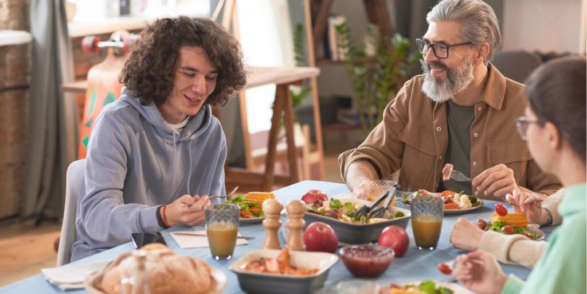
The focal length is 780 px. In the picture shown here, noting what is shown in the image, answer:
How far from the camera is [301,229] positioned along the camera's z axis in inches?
66.2

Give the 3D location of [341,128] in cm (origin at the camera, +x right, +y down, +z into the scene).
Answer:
(40, -15, 651)

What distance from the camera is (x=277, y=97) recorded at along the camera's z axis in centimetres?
455

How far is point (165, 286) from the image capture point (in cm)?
137

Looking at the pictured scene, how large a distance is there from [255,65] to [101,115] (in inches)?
106

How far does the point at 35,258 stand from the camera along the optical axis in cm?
399

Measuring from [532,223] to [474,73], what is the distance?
2.49 ft

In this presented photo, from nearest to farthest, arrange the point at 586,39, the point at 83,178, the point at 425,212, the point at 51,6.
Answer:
the point at 425,212 < the point at 83,178 < the point at 51,6 < the point at 586,39

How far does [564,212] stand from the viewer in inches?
50.1

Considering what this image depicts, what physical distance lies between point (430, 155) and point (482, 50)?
15.6 inches

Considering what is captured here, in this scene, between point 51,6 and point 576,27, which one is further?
point 576,27

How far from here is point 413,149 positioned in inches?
107

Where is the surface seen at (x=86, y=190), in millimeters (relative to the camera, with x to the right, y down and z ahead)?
(-575, 122, 2160)

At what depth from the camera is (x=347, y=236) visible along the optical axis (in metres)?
1.84

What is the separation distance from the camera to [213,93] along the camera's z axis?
251 cm

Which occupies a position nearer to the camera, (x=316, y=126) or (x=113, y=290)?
(x=113, y=290)

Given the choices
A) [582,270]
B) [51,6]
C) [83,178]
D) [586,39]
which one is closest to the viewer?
[582,270]

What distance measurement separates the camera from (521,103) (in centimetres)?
263

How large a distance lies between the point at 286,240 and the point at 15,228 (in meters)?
3.19

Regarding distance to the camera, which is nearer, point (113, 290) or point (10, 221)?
point (113, 290)

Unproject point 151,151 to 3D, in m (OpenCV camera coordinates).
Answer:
(-0.42, 0.01, 2.27)

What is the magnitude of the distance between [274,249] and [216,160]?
820 mm

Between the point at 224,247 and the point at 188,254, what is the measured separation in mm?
111
